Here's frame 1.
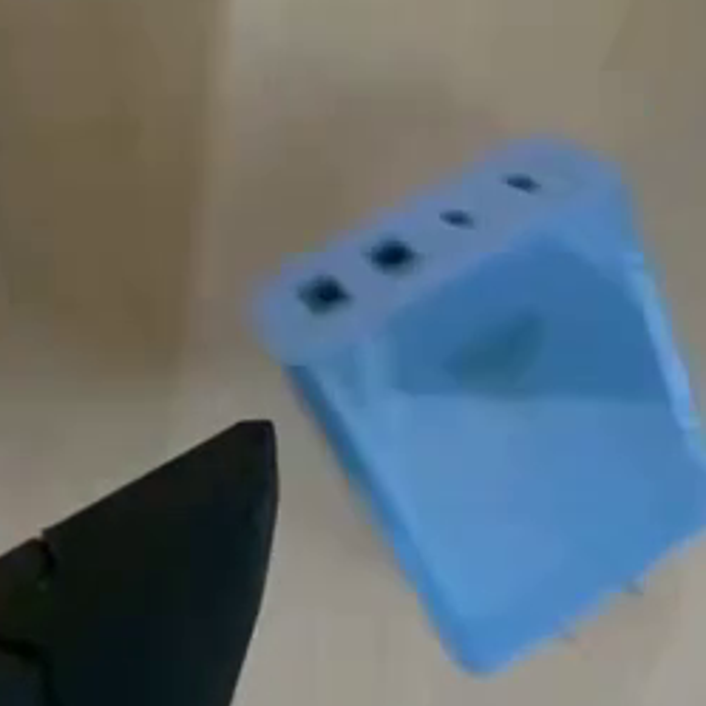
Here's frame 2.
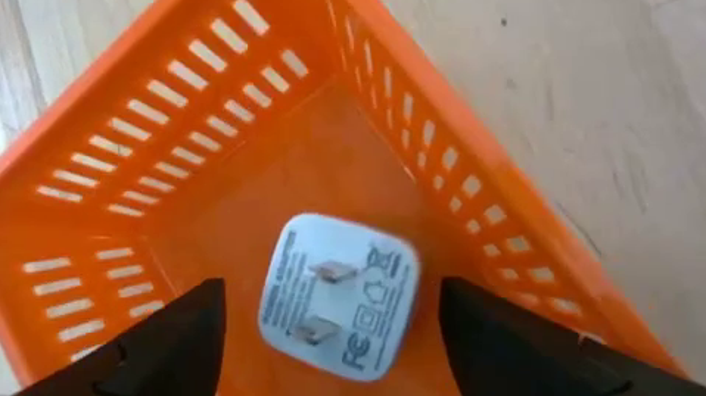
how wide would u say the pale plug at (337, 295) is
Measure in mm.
32 mm
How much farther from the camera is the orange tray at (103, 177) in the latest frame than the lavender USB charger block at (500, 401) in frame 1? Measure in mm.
23 mm
